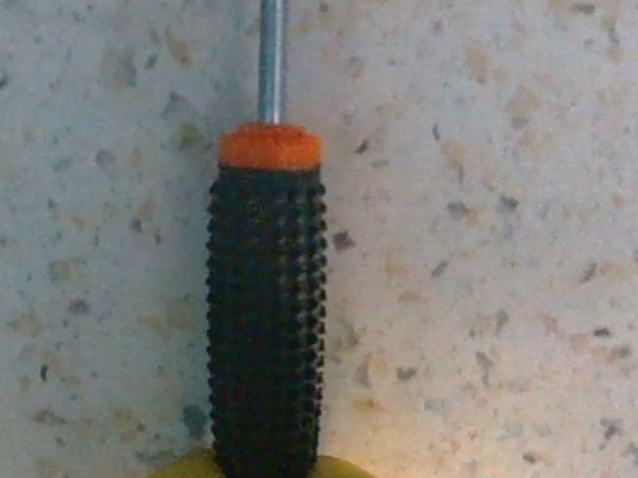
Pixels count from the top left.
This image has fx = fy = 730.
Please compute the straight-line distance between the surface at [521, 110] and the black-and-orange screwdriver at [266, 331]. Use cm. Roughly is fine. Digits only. 4
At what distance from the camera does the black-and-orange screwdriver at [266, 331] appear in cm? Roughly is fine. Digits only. 8
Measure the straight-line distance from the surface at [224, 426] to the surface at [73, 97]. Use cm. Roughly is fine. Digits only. 4
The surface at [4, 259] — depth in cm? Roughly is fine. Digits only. 8
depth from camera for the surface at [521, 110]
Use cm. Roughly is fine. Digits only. 9
